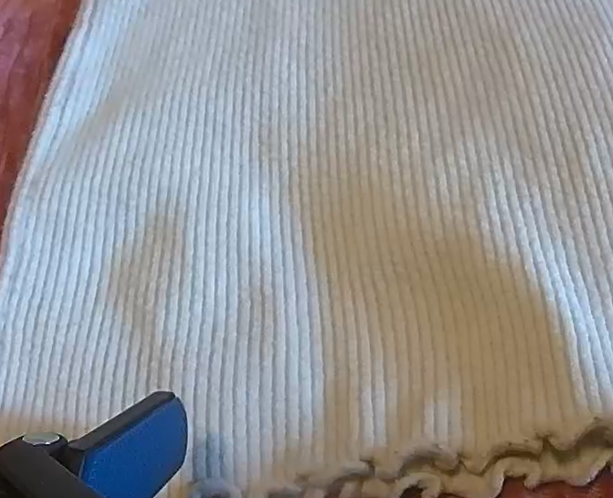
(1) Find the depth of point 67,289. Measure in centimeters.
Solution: 21.8 cm
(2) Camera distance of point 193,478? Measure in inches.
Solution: 7.1 in
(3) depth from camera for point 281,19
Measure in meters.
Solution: 0.270 m
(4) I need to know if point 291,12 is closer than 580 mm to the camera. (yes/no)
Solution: Yes
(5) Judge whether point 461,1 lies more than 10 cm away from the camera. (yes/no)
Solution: Yes
